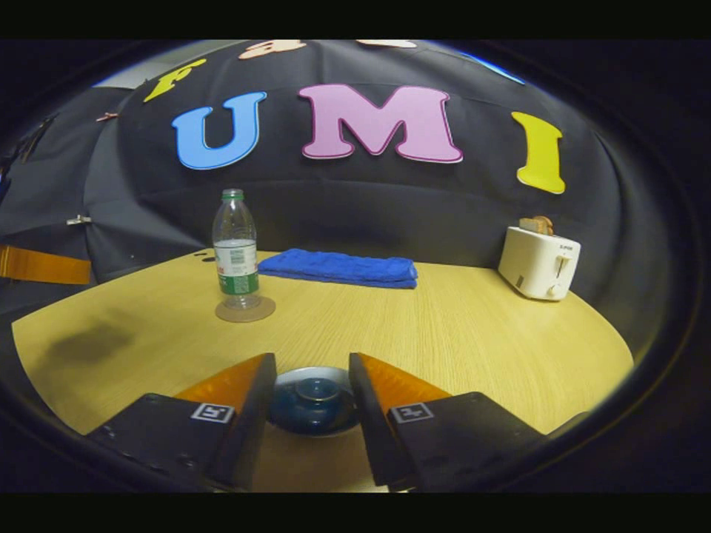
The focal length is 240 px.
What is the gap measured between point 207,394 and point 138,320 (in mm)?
355

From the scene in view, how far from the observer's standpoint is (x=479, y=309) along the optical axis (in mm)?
395

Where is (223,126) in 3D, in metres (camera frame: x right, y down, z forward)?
(-0.348, -0.482, 0.527)

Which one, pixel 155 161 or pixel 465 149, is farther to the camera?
pixel 155 161

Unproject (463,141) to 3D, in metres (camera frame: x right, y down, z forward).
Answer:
(0.281, -0.347, 0.485)

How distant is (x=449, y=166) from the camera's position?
524 millimetres

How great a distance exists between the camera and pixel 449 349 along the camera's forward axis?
0.277m

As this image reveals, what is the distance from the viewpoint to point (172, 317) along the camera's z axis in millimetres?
301

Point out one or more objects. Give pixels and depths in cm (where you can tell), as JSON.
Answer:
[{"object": "dark blue teacup lid", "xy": [313, 394]}, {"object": "white toaster", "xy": [538, 263]}, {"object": "clear water bottle", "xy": [235, 252]}, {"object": "folded blue towel", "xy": [341, 268], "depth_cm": 55.7}, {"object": "round coaster", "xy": [244, 314], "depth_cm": 34.1}]

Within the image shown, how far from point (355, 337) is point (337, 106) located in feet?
1.925

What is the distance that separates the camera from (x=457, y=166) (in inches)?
20.52

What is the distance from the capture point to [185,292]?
402mm

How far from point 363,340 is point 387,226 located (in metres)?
0.414

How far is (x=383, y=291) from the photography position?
46.5cm

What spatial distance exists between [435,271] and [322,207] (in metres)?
0.346

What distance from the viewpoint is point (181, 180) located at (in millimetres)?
623

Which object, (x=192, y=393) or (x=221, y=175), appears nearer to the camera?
(x=192, y=393)

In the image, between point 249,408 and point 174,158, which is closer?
point 249,408
